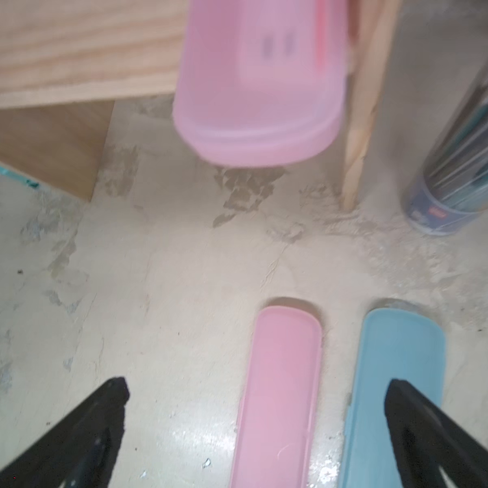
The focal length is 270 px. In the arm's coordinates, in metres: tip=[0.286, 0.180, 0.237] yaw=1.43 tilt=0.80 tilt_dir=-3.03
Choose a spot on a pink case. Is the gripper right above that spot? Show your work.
Pink case: pixel (259, 84)
Spot straight below the gripper: (304, 355)
Gap right in the image ≈ 0.002 m
Gap up in the image ≈ 0.112 m
Image right, in the arm's axes = (cos(yaw), sin(yaw)) = (cos(1.43), sin(1.43)) = (0.140, 0.990)
Image up, in the arm's axes = (-sin(yaw), cos(yaw)) = (-0.990, 0.140)
Move = gap right × image right + gap up × image up = 0.002 × (0.140, 0.990) + 0.112 × (-0.990, 0.140) = (-0.111, 0.018) m
Target = tip + move = (0.286, 0.180) + (-0.111, 0.018) = (0.175, 0.198) m
Distance to move = √((-0.111)² + 0.018²) = 0.112 m
Lined up (within 0.02 m)? 0.112 ≥ 0.02, so no
